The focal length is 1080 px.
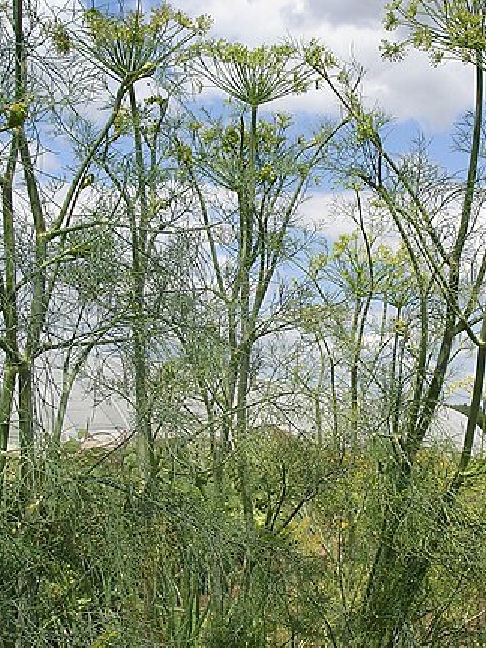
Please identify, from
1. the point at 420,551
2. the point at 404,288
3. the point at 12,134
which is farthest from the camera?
the point at 404,288

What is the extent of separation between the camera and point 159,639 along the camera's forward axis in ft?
12.9

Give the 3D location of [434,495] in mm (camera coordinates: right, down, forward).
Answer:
(686, 615, 3824)

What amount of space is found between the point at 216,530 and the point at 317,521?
46.9 inches

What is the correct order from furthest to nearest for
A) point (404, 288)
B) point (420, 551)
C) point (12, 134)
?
point (404, 288)
point (420, 551)
point (12, 134)

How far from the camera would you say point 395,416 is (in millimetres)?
4027

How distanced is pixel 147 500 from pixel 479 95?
6.66 ft

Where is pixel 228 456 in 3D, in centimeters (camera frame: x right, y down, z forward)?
(-5, 51, 410)

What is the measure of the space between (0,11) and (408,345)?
1934 mm

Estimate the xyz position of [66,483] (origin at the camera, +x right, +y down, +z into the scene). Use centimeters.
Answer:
(-47, 43, 288)

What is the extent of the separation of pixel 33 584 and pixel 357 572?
189 cm

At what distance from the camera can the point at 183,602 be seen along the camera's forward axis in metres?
4.27

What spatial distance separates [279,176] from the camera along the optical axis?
4.83 meters

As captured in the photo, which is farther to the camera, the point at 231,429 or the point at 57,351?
the point at 231,429

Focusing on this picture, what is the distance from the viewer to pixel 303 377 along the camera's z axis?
438 centimetres

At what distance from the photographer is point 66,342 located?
3.14m

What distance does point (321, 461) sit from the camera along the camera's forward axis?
416 centimetres

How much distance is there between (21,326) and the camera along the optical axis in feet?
10.1

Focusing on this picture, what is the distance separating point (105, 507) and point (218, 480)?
120cm

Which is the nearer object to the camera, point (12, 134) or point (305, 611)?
point (12, 134)

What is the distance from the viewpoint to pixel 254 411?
4.16 m

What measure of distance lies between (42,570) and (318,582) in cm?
158
